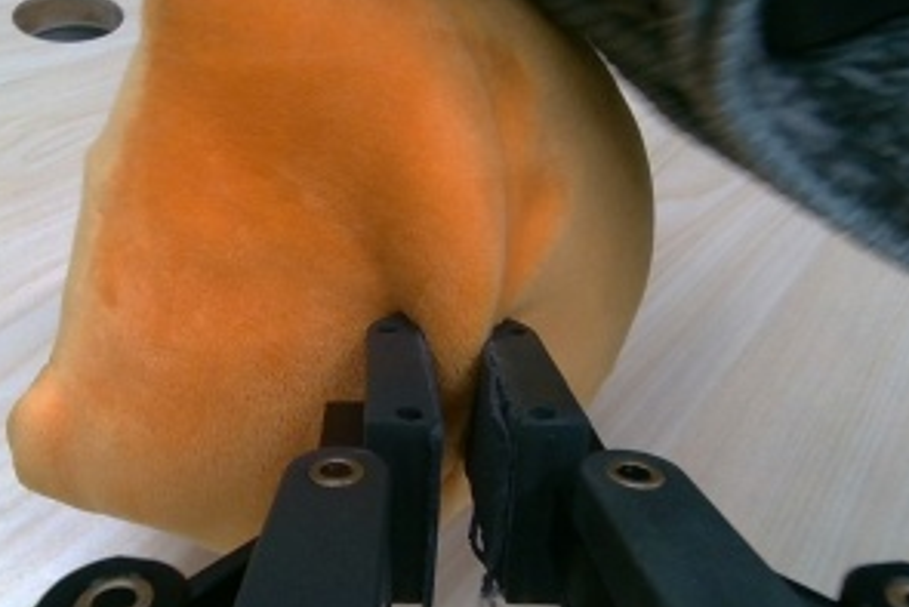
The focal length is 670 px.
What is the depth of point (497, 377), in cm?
8.7
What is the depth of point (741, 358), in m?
0.244
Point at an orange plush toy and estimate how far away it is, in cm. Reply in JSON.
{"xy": [368, 158], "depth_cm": 9.2}
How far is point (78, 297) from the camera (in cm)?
10.7
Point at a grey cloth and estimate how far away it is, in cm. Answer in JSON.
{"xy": [885, 124], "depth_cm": 8.6}
